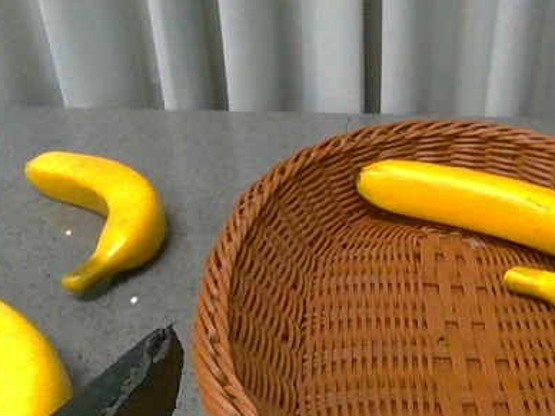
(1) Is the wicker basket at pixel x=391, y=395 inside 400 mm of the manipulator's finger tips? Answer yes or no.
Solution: yes
